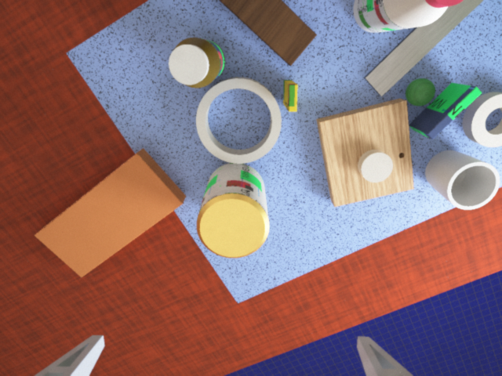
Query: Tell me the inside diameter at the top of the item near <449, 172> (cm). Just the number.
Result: 5
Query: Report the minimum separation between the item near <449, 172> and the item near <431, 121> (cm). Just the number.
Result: 4
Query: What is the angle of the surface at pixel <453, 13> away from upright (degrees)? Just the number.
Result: 90
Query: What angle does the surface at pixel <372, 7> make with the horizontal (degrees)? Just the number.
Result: 90
